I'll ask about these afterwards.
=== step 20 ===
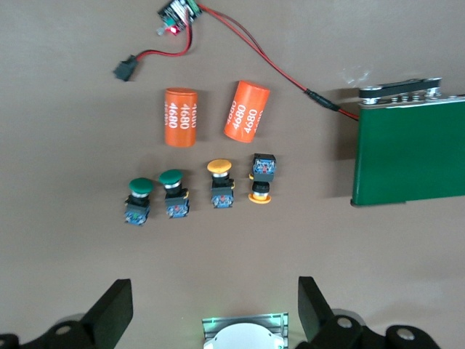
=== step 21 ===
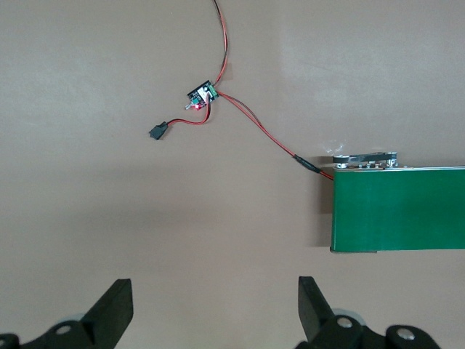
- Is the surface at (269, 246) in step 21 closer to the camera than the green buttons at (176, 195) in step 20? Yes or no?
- no
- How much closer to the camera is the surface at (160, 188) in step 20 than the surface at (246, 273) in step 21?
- 4.4 inches
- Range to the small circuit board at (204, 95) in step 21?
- 20.4 inches
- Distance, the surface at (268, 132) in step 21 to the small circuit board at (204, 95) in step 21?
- 5.5 inches
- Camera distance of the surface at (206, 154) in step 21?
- 21.7 inches
